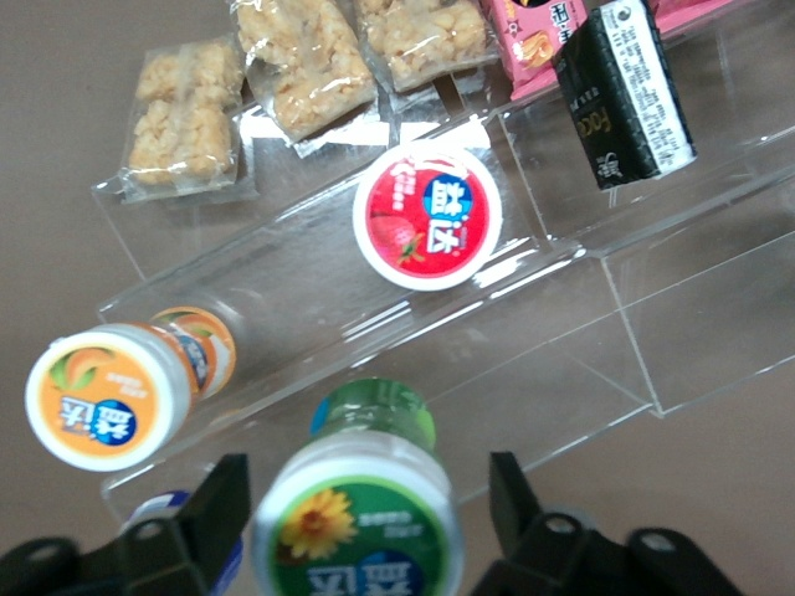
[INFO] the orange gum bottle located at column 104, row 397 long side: 9 centimetres
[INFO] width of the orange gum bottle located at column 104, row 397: 5 centimetres
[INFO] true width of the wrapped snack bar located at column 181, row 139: 6 centimetres
